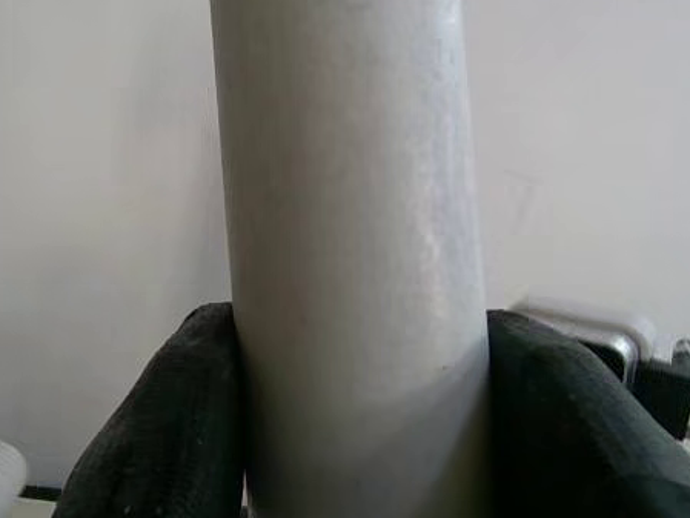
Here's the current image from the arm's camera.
distance camera the table leg at (354, 277)
A: 34 mm
B: 74 mm
B: 74 mm
Pick the nearer of the point at (245, 148) and the point at (687, 372).
A: the point at (687, 372)
B: the point at (245, 148)
B: the point at (245, 148)
how far the table leg at (354, 277) from the point at (263, 477)
A: 14 mm
B: 3 mm
C: 6 mm
D: 29 mm
D: 29 mm
From this vantage point, how far off is the point at (515, 335)?
A: 42 mm
B: 58 mm
C: 82 mm
C: 82 mm
Find the depth of the point at (429, 157).
A: 231 mm
B: 132 mm
C: 76 mm
C: 76 mm
The point at (263, 477) is how far from the camera?
A: 81 mm
B: 46 mm
A: 81 mm
How far away from the viewer does the point at (457, 489) sit?
A: 164 mm
B: 77 mm
C: 17 mm
D: 36 mm
B: 77 mm
